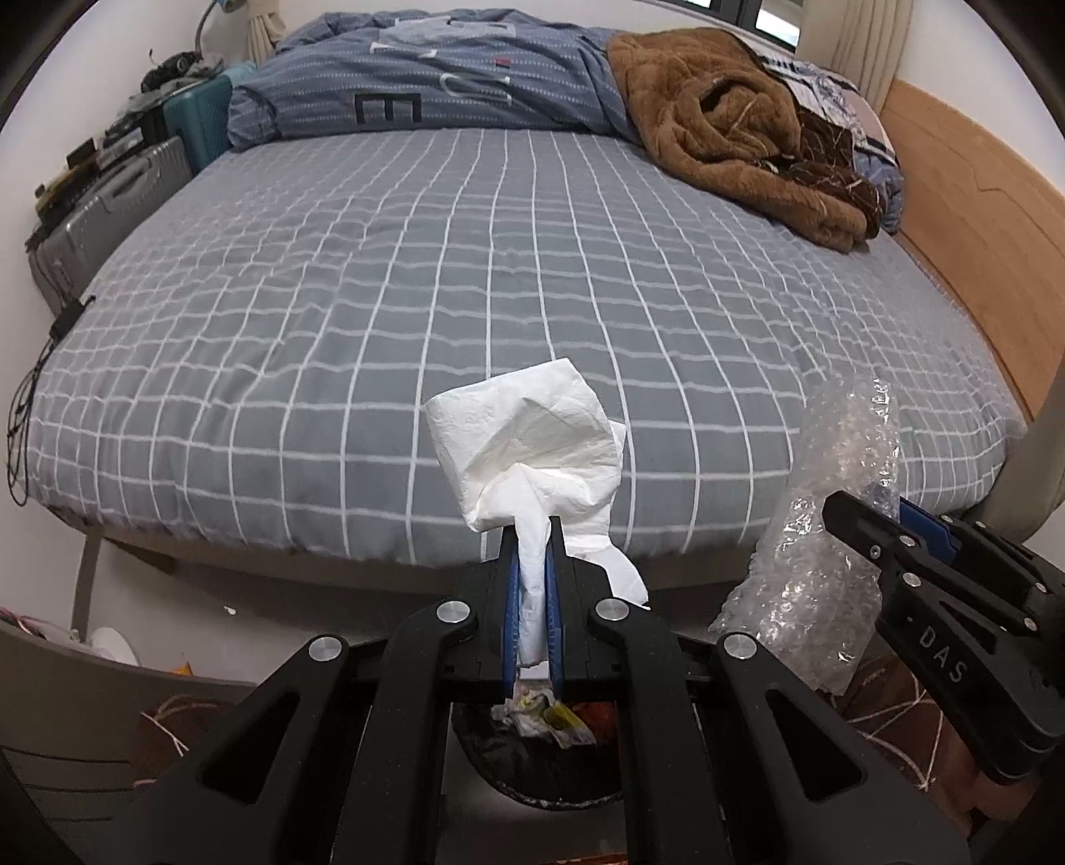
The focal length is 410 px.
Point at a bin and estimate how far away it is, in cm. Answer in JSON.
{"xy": [533, 766], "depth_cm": 42.2}
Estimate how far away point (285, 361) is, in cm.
28.5
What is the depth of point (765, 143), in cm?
59.3
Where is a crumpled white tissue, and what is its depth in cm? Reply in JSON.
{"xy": [533, 446], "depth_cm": 11.9}
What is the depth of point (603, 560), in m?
0.113
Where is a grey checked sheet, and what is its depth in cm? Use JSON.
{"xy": [500, 267], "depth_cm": 38.2}
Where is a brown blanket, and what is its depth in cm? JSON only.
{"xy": [733, 114], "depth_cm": 56.0}
